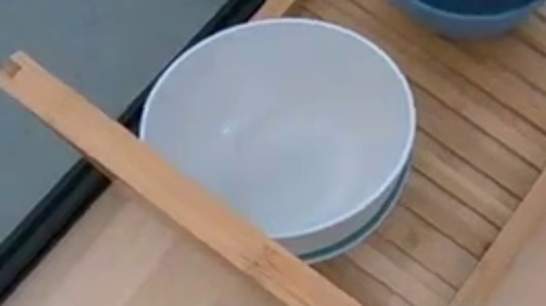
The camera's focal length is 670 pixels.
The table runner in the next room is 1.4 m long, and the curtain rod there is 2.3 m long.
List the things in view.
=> bowls, slatted wooden rack, wooden bars
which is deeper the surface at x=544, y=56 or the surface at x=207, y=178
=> The surface at x=544, y=56 is the more distant one.
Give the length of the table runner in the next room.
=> 1.4 m
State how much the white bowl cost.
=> The photo can't tell me what the white bowl cost.
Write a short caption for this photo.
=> Bowls on a slatted wooden rack
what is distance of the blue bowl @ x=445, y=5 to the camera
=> Its depth is about 0.446 m.
